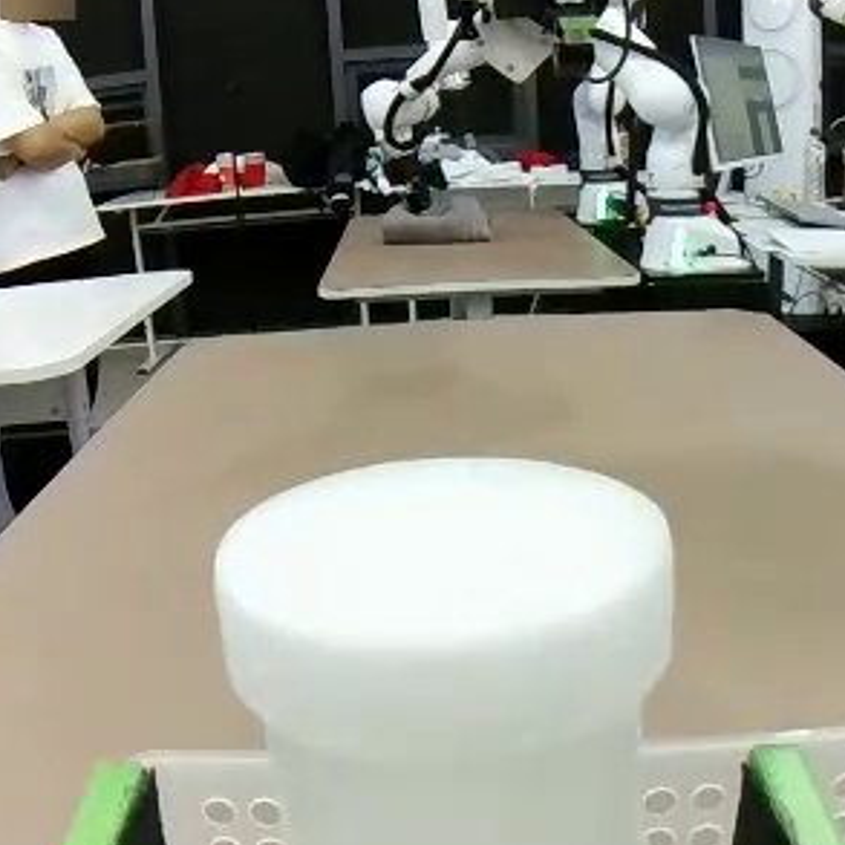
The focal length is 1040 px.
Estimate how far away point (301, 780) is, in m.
0.117
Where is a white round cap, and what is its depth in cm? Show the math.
Location: (442, 604)
Opposite edges: (220, 607), (670, 607)
Size in pixels = 670 - 220 = 450 px
Real size ≈ 4.9 cm
Distance = focal length * real size / size in pixels = 1040 * 4.9 / 450 = 11.3 cm
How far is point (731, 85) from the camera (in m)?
2.782
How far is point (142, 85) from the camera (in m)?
4.761
